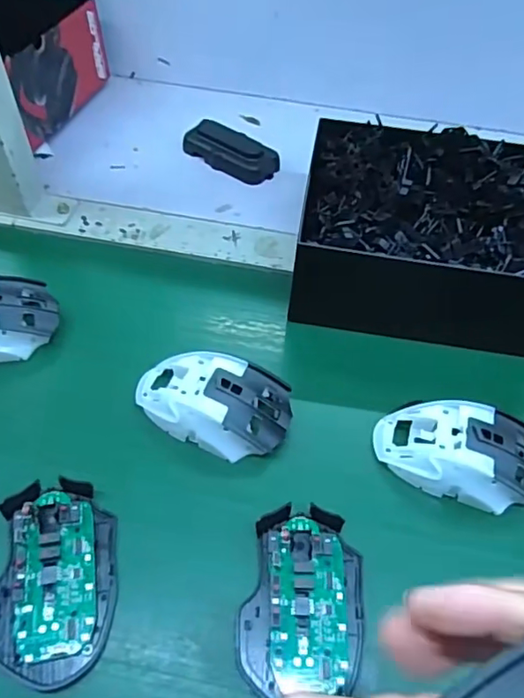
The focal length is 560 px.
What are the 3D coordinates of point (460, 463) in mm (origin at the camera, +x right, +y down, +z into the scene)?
(132, 76, 371)

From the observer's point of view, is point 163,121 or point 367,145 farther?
point 163,121

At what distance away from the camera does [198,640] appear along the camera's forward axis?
329mm

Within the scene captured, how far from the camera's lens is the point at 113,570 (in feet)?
1.142

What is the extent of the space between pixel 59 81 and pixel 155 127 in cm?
11.0

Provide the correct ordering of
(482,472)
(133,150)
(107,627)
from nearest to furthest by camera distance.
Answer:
(107,627) < (482,472) < (133,150)

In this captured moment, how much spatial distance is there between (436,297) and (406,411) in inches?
4.00

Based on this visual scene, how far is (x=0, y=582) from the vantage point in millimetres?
340

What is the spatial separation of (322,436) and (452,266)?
164mm

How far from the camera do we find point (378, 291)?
450mm

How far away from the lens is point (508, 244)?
17.50 inches

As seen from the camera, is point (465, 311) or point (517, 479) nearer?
point (517, 479)

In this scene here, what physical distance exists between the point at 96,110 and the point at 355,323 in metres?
0.421

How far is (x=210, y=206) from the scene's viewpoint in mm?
567

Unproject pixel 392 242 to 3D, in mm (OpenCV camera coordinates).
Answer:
(106, -87, 457)

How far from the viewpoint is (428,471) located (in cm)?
38.2

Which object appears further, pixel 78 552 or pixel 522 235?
pixel 522 235

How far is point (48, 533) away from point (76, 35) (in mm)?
525

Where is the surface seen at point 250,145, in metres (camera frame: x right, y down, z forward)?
(-0.012, -0.218, 0.601)

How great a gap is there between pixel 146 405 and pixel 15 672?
0.588ft

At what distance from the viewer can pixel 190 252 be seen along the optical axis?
1.716 feet

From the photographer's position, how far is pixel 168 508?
37.7cm

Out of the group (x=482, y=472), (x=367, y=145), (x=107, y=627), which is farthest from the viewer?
(x=367, y=145)
